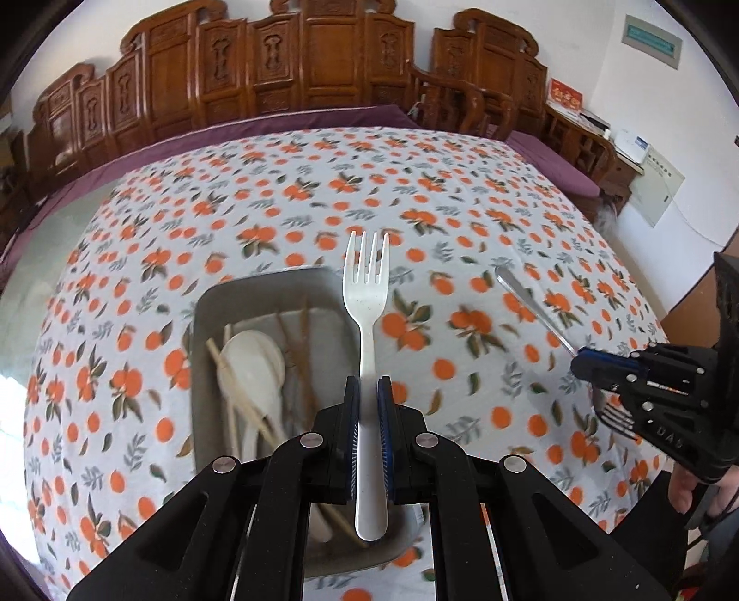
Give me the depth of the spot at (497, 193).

approx. 16.9 in

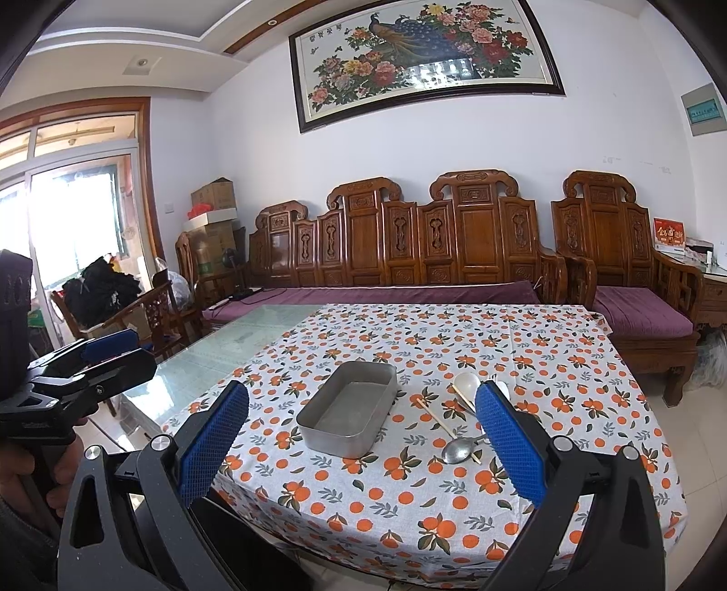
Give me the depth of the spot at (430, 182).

approx. 60.9 in

